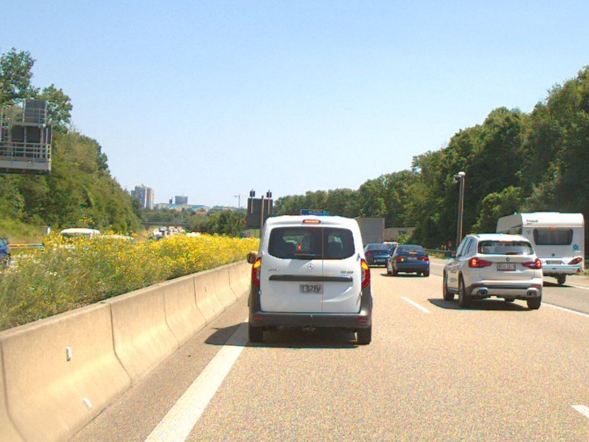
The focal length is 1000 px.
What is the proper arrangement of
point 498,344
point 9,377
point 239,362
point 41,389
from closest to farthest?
1. point 9,377
2. point 41,389
3. point 239,362
4. point 498,344

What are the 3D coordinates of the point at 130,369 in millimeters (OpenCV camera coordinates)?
(-1645, 1421, 10104)

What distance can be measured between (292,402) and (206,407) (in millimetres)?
871

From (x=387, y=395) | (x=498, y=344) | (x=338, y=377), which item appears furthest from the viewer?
(x=498, y=344)

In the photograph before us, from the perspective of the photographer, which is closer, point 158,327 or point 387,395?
point 387,395

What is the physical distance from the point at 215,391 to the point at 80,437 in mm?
2517

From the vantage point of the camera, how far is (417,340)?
15.2m

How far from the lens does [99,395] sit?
8.61m

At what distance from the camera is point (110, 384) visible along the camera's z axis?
911 cm

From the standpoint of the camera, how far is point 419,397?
31.8ft

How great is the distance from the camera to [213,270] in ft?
68.5

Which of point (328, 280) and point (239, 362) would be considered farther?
point (328, 280)

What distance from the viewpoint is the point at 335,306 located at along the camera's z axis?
1354cm

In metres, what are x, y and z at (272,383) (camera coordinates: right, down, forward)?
(-0.23, 1.63, 10.56)

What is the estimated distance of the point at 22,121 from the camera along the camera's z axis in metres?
72.1

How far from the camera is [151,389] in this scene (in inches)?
392

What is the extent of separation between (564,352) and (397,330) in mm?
3680

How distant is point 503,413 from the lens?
8.74 meters

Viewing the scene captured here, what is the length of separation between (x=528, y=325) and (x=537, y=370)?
6.61 metres

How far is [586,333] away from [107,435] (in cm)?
1116

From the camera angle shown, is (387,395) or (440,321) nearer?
(387,395)

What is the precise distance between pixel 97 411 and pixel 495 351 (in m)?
6.96

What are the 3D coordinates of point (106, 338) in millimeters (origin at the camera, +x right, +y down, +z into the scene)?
(-1791, 1072, 9608)
